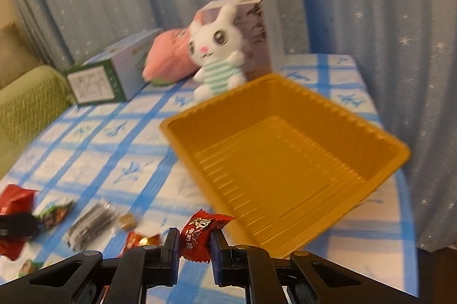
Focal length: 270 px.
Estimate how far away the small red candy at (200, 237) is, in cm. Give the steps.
True size: about 2.9 cm
Edges: (187, 260), (214, 213)
Apparent size = sqrt((214 - 187)^2 + (260 - 213)^2) = 54 px
Distance from the camera = focal length * true size / apparent size = 270 * 2.9 / 54 = 14.5 cm
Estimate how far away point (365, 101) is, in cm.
41.3
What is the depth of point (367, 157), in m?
0.281
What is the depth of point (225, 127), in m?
0.426
